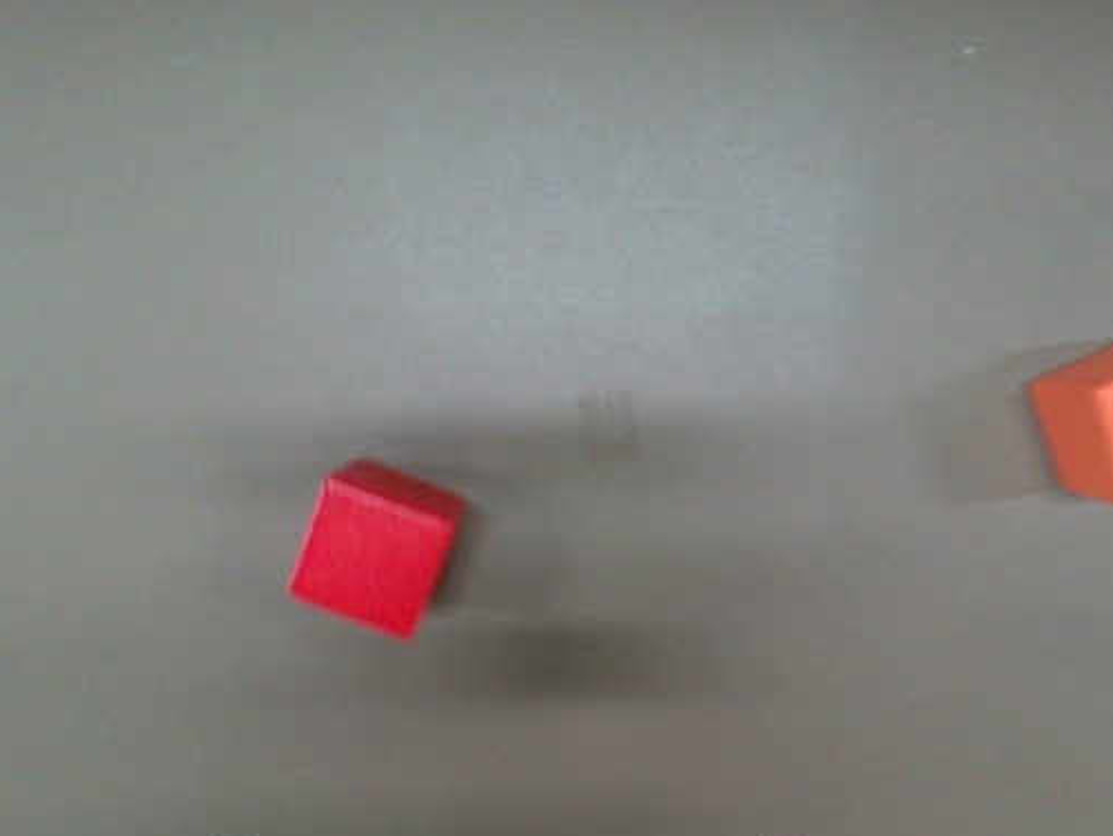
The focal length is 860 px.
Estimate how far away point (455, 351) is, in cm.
34.6
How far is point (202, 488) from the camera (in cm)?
35.7
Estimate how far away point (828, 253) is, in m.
0.338
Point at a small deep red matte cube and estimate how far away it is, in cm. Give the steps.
Location: (380, 531)
Opposite edges: (311, 521), (440, 570)
Span in pixels = √((440 - 311)² + (570 - 521)²) = 138 px
Real span ≈ 5.0 cm
Depth = focal length × real span / span in pixels = 860 × 5.0 / 138 = 31.2 cm
